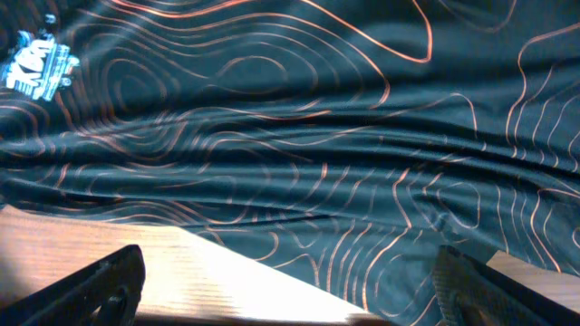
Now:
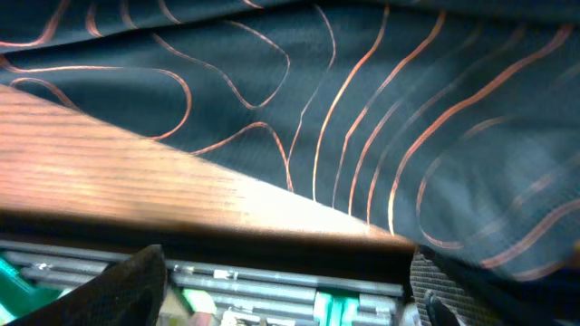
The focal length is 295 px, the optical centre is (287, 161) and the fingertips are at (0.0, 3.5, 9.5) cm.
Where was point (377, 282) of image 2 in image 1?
out of view
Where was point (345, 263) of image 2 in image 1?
out of view
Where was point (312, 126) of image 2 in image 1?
[328, 256]
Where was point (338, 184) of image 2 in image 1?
[340, 283]
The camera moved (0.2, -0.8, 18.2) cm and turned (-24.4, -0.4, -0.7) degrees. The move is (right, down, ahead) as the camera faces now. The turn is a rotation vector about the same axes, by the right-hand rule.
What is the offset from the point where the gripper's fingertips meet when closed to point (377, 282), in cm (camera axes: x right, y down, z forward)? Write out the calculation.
Same point in image 1: out of view, so can't triangulate
Depth ≈ 14.8 cm
Right of the camera = (x - centre x) × depth / focal length = (377 - 287) × 14.8 / 295 = 4.5 cm
Down from the camera = (y - centre y) × depth / focal length = (282 - 161) × 14.8 / 295 = 6.1 cm
Offset = (right, down, depth) - fingertips = (4.5, 6.1, 14.8) - (0.0, 3.5, 9.5) = (4.5, 2.6, 5.3) cm
Is that point where the fingertips would close? no
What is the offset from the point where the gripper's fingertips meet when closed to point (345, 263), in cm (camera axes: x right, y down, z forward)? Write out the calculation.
Same point in image 1: out of view, so can't triangulate
Depth ≈ 16.0 cm
Right of the camera = (x - centre x) × depth / focal length = (345 - 287) × 16.0 / 295 = 3.1 cm
Down from the camera = (y - centre y) × depth / focal length = (263 - 161) × 16.0 / 295 = 5.5 cm
Offset = (right, down, depth) - fingertips = (3.1, 5.5, 16.0) - (0.0, 3.5, 9.5) = (3.1, 2.0, 6.5) cm
Is that point where the fingertips would close? no
